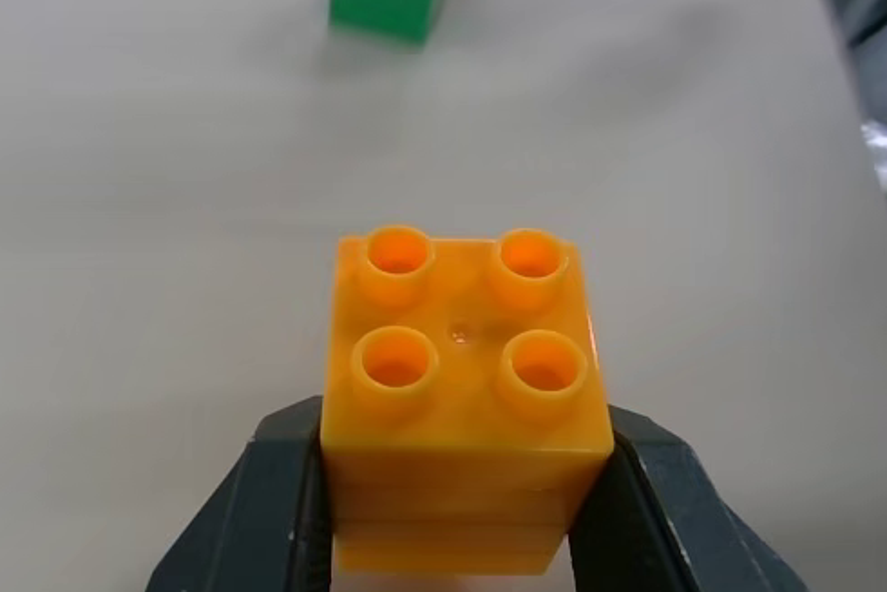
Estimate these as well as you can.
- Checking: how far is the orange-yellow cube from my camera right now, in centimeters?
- Approx. 7.7 cm
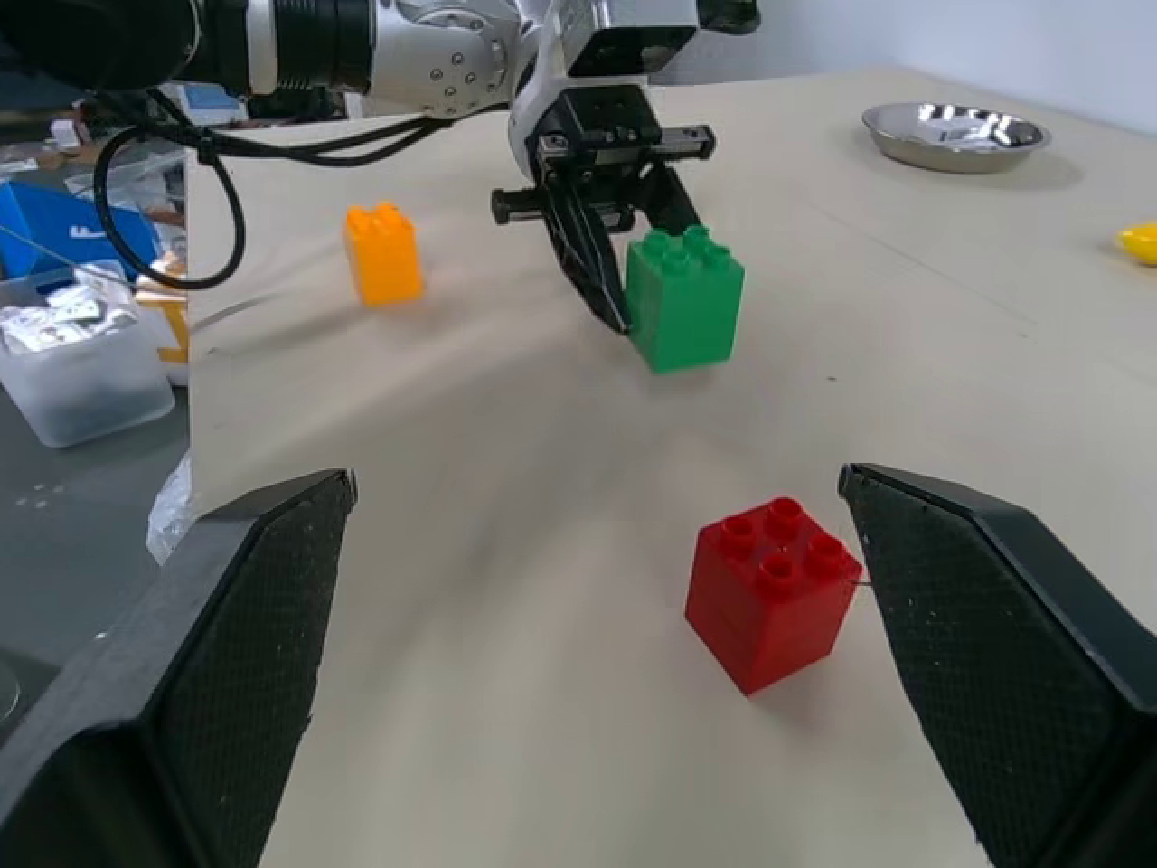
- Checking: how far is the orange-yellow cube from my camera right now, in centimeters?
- Approx. 35.1 cm
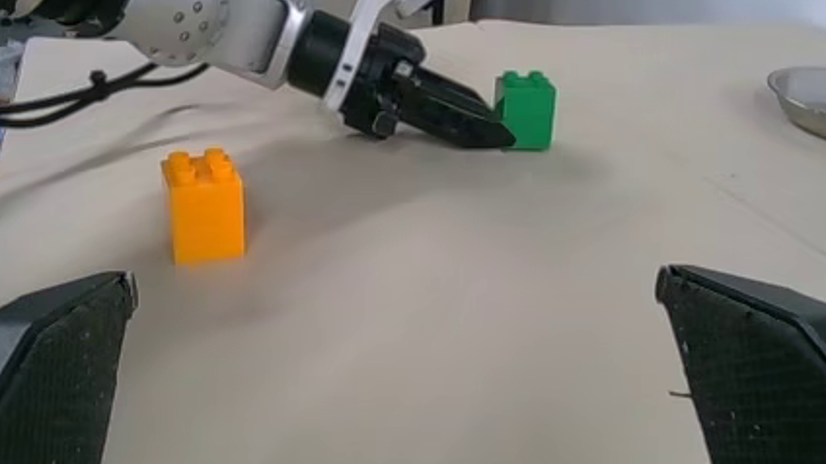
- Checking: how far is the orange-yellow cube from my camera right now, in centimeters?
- Approx. 32.8 cm
